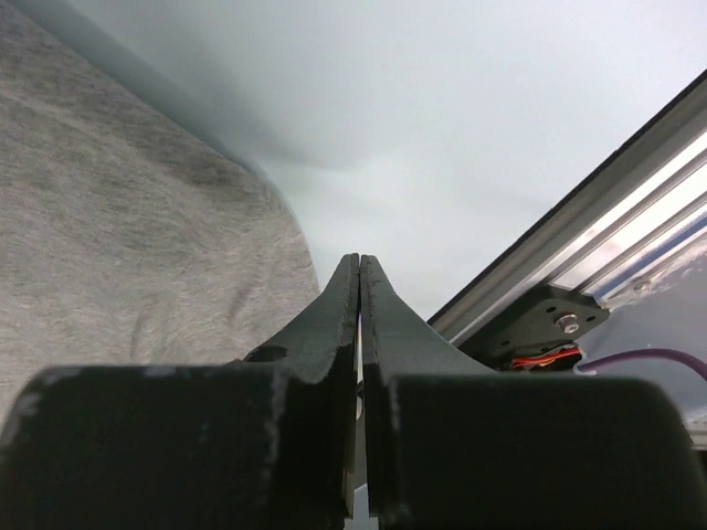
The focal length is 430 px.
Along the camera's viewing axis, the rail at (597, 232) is 24.5 cm out.
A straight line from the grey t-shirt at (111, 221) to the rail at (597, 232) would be 25.0 cm long.
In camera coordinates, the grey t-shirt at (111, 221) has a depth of 17.5 cm.
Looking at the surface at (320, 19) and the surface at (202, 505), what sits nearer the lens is the surface at (202, 505).
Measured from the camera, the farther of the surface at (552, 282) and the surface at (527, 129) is the surface at (552, 282).
